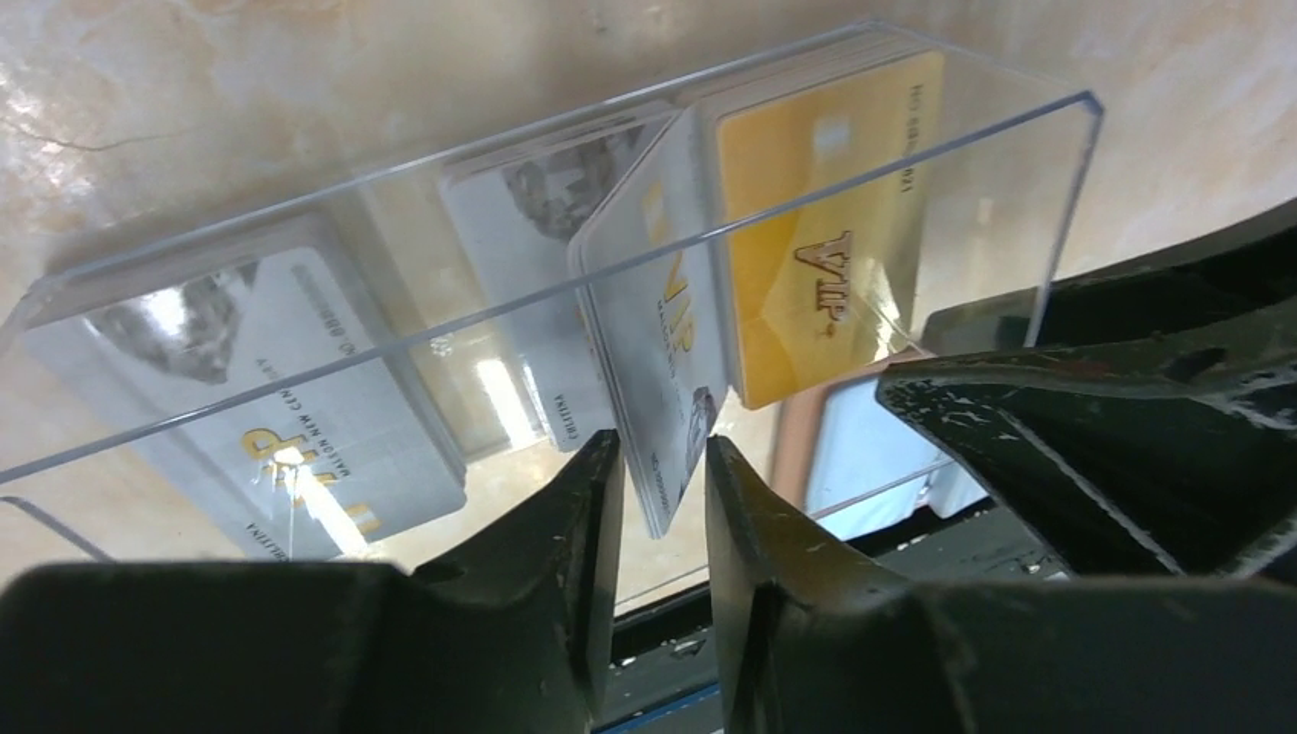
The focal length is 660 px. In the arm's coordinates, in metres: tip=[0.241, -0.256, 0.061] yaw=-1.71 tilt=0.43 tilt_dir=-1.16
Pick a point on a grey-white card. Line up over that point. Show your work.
Grey-white card: pixel (650, 346)
Spot straight below the gripper: (659, 452)
Error right in the picture: about -0.001 m
Error up in the picture: about 0.026 m
Picture right, in the arm's axes = (cos(yaw), sin(yaw)) = (cos(-1.71), sin(-1.71)) = (-0.139, -0.990)
Picture up, in the arm's axes = (-sin(yaw), cos(yaw)) = (0.990, -0.139)
Move = error right * picture right + error up * picture up = -0.001 * (-0.139, -0.990) + 0.026 * (0.990, -0.139) = (0.026, -0.003) m
New position = tip + move = (0.241, -0.256) + (0.026, -0.003) = (0.267, -0.259) m
Length of the move = sqrt(0.026^2 + (-0.003)^2) = 0.026 m
Lined up to begin with (within 0.02 m)? 0.026 >= 0.02, so no
